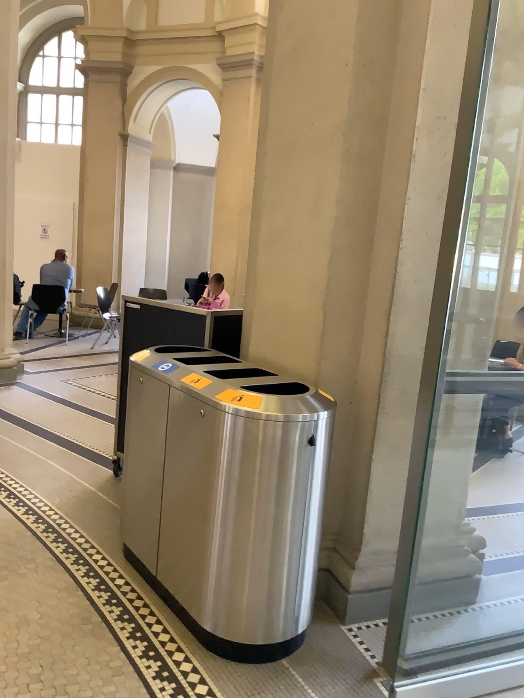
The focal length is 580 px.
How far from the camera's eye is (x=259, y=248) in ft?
9.32

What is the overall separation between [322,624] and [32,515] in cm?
167

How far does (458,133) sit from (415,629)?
1978 mm

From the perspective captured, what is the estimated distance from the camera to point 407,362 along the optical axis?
2.44m

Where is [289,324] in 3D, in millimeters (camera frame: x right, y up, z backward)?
(122, 105, -2705)

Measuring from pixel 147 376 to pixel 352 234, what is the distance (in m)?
1.07

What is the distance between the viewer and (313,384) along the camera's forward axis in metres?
2.57

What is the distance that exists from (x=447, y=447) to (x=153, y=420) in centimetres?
134

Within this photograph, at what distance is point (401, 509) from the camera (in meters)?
2.42

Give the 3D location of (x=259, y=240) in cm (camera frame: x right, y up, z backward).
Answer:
(-2, 52, -284)

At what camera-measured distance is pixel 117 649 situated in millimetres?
2195

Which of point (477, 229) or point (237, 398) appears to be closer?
point (237, 398)

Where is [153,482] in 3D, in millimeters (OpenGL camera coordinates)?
(-490, -604, -2580)

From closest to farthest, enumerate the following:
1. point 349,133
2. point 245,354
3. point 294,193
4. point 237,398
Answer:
1. point 237,398
2. point 349,133
3. point 294,193
4. point 245,354

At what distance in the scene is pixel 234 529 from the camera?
82.7 inches

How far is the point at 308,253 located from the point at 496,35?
3.65 ft

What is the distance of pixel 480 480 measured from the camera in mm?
4277

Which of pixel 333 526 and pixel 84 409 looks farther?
pixel 84 409

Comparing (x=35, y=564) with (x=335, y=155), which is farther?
(x=35, y=564)

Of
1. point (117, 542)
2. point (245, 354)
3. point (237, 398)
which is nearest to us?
point (237, 398)

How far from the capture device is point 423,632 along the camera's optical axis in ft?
8.04

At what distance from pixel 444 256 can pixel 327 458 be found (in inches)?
44.7

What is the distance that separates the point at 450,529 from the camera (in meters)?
2.74
